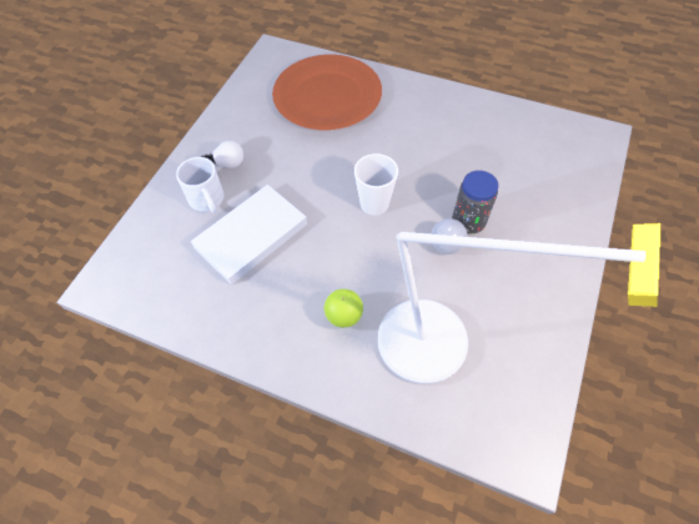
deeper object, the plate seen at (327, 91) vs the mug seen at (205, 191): the plate
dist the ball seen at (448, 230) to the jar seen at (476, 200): 0.2 feet
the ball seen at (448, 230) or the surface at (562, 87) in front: the ball seen at (448, 230)
